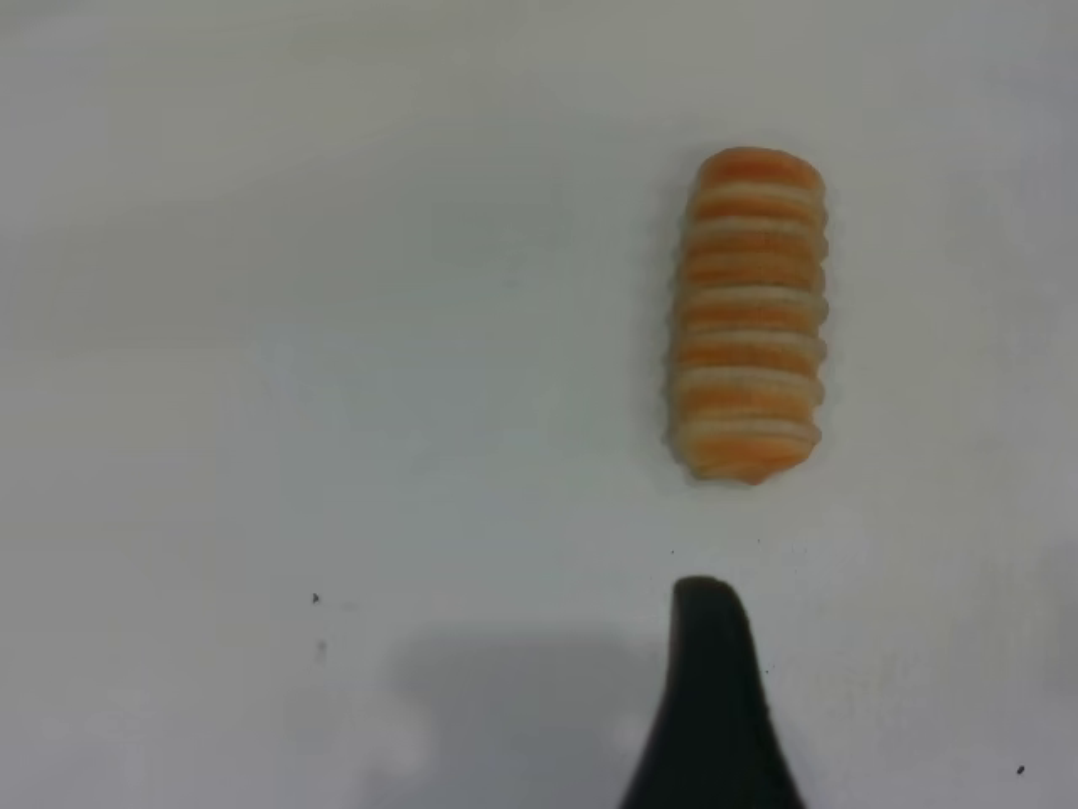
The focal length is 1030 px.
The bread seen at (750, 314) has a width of 6 cm.
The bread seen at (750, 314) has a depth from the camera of 43 cm.
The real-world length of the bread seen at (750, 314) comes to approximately 15 cm.
